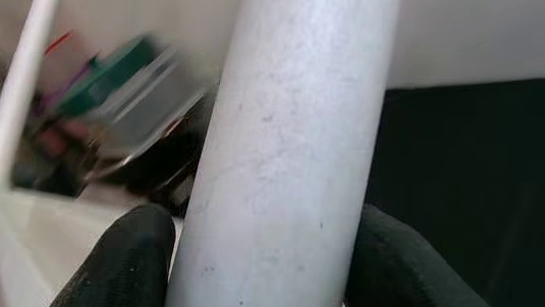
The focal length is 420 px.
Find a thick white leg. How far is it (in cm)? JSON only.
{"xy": [291, 156], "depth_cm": 7.4}
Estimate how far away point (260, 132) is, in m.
0.076
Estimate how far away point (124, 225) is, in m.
0.083
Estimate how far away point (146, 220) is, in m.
0.086
